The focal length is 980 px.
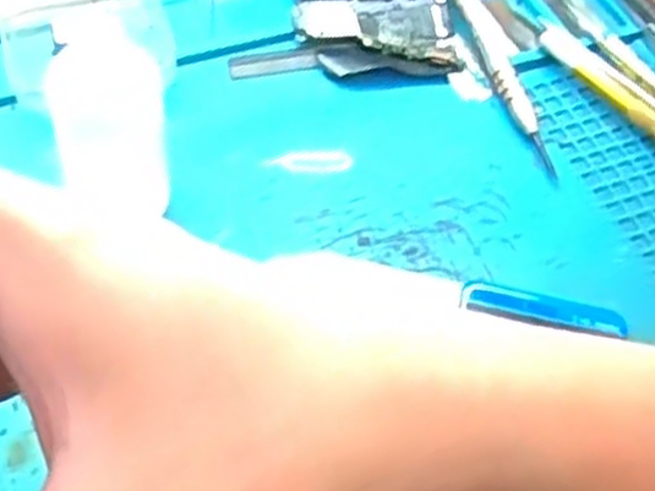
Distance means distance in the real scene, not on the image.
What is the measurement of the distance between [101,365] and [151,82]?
6.54 inches

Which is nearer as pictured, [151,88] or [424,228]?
[151,88]

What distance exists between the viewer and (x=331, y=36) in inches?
15.57

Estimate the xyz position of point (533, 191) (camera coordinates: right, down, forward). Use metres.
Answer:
(0.075, -0.020, 0.361)

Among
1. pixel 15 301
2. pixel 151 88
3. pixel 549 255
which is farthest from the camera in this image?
pixel 549 255

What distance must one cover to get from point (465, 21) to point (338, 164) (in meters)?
0.10

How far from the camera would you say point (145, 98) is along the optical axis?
1.014 feet

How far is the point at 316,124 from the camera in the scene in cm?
37.1

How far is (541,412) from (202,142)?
0.685ft

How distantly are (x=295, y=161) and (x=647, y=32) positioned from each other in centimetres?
16.7

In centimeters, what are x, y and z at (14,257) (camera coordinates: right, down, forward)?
(-5.1, 0.2, 15.9)

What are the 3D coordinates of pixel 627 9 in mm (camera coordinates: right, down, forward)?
(129, -102, 424)

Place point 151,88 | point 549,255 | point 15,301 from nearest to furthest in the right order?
point 15,301 → point 151,88 → point 549,255

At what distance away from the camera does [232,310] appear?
168mm

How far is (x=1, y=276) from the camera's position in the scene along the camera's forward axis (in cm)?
15.9

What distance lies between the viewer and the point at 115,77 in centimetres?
30.3

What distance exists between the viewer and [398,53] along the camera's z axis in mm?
394

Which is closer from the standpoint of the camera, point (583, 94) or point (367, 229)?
point (367, 229)

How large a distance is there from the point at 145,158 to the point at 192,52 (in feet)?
0.30

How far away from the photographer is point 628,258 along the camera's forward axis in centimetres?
34.8

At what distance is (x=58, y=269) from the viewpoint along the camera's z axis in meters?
0.16

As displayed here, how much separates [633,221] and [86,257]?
0.25 metres

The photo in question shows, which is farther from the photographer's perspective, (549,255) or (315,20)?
(315,20)
